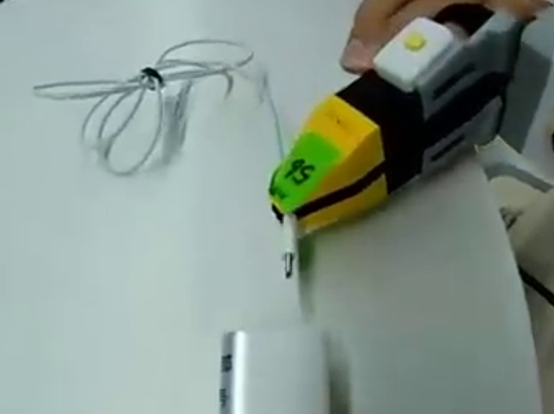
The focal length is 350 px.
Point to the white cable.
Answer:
(143, 101)

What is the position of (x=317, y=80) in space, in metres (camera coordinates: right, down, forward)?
(0.029, -0.092, 0.240)

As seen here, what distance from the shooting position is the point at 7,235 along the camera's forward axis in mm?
164

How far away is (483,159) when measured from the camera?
0.478 m

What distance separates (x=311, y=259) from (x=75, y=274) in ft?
0.382

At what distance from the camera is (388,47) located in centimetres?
12.8

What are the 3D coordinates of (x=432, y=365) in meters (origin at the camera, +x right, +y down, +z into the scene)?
(0.069, 0.066, 0.131)

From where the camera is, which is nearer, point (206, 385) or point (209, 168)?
point (206, 385)

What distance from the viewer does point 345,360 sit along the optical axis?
132mm

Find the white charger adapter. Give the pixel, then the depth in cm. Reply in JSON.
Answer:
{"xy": [271, 385], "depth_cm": 8.8}

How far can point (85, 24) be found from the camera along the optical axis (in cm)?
33.0

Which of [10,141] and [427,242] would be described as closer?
[427,242]

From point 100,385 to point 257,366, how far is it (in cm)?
8.3

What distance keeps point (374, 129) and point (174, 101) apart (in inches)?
5.93

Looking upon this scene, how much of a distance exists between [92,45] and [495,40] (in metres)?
0.334

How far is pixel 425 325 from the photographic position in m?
0.141

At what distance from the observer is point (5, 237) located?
16.4cm

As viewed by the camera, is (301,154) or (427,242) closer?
(301,154)

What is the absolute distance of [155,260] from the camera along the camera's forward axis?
156mm

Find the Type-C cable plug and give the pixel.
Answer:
(286, 265)
